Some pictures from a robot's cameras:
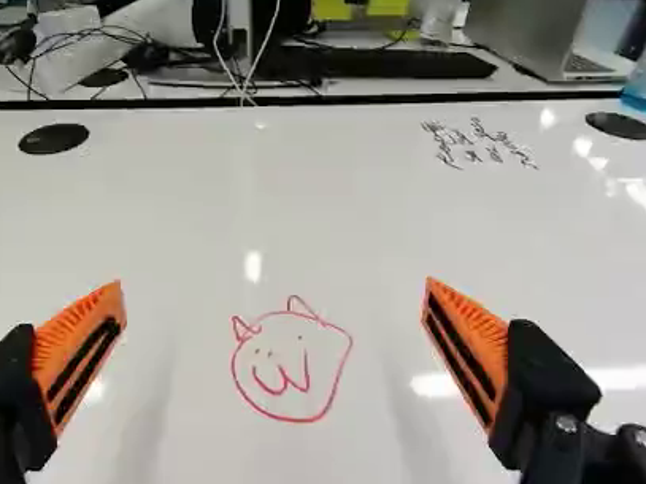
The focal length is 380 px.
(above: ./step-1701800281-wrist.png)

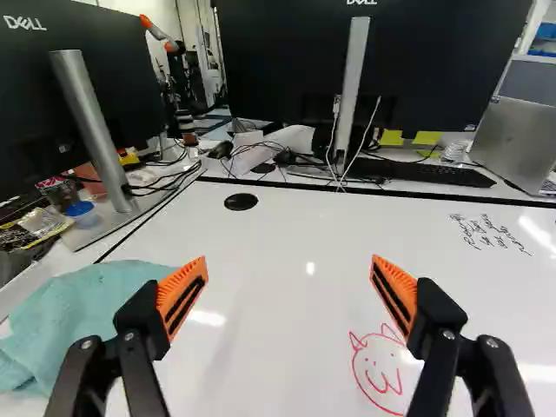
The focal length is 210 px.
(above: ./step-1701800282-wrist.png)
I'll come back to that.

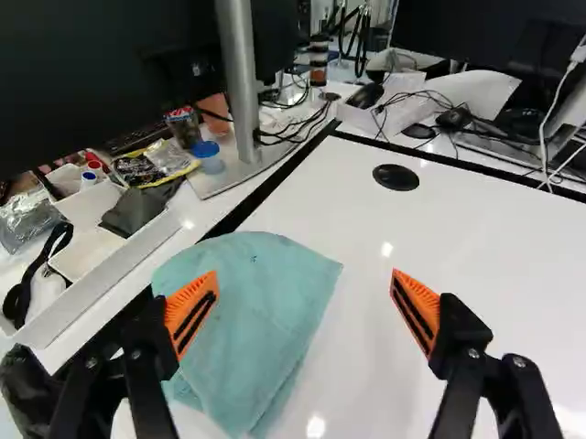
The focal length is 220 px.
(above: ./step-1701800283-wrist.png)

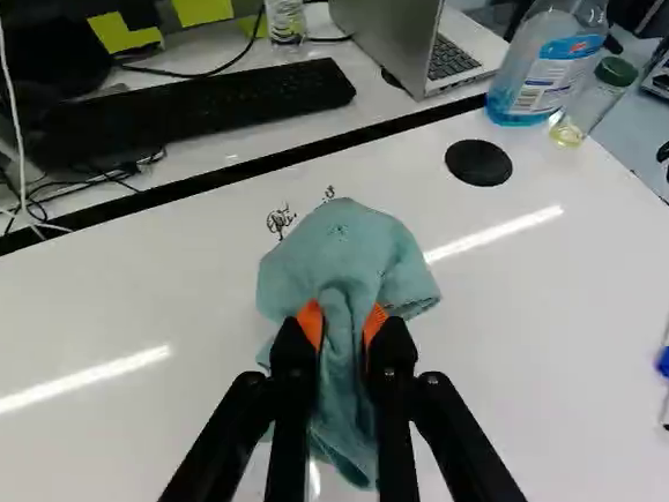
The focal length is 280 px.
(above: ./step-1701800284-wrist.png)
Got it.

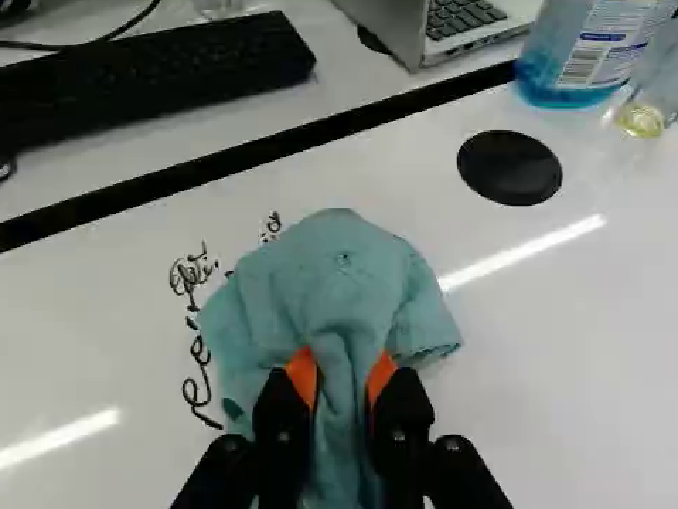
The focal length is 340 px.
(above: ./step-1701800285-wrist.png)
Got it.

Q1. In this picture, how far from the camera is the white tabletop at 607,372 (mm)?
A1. 213 mm, roughly.

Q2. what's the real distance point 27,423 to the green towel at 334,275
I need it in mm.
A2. 221 mm or so.

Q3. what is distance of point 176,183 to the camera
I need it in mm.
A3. That's 311 mm.

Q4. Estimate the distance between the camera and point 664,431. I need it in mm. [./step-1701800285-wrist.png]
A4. 192 mm or so.

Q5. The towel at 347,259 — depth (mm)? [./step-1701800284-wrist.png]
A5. It's 141 mm away.

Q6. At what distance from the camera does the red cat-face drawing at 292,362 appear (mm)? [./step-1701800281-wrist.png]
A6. That's 279 mm.

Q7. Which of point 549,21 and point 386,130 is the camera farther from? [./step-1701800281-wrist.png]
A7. I'd go with point 549,21.

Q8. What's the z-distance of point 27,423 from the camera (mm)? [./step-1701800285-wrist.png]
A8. Somewhere near 196 mm.

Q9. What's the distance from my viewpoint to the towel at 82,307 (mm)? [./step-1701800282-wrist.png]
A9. I'd estimate 259 mm.

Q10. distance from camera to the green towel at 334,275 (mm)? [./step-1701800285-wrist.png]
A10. 151 mm.

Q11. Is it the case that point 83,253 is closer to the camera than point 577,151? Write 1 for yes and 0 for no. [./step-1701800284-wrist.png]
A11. 1

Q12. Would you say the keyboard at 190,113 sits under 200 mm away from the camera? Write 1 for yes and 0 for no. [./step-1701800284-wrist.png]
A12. 0

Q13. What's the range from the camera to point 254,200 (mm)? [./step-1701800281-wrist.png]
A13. Point 254,200 sits about 410 mm away.

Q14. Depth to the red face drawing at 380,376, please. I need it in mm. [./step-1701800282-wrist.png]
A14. Looks like 238 mm.

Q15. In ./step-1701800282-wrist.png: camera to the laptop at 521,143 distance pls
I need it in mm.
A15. Approximately 591 mm.

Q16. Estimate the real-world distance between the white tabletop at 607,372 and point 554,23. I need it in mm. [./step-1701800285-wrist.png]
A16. Roughly 289 mm in a straight line.

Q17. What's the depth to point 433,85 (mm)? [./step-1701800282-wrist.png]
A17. It's 513 mm away.

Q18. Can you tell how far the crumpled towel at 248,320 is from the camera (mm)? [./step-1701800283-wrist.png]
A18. Approximately 202 mm.

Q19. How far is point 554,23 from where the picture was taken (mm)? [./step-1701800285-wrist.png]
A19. It's about 310 mm away.

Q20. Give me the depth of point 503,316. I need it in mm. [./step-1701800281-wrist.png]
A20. It's 331 mm away.

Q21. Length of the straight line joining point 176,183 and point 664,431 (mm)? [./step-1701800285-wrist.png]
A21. Around 405 mm.

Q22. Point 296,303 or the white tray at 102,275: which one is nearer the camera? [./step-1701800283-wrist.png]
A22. Point 296,303 is nearer.

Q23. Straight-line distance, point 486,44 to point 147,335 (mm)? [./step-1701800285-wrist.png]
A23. It comes to 441 mm.

